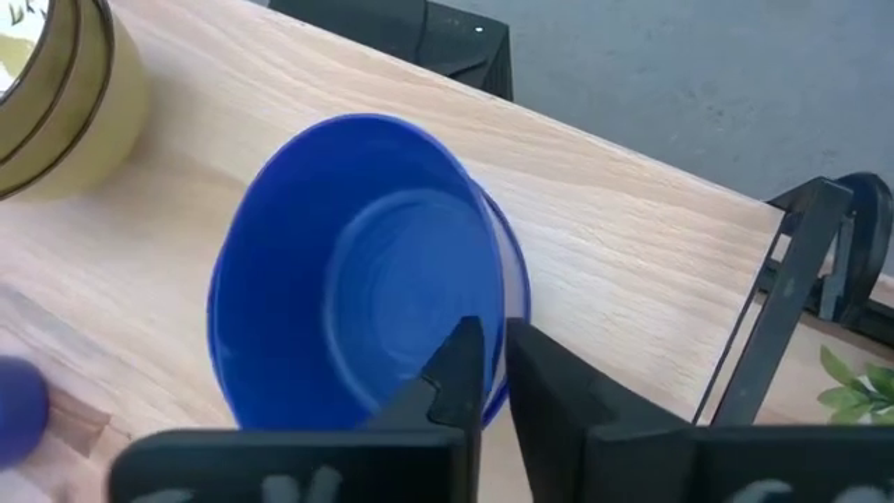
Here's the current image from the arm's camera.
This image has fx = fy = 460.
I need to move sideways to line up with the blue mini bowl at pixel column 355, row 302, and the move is 4.3 centimeters left.
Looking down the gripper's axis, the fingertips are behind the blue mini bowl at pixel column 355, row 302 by 4.6 centimeters.
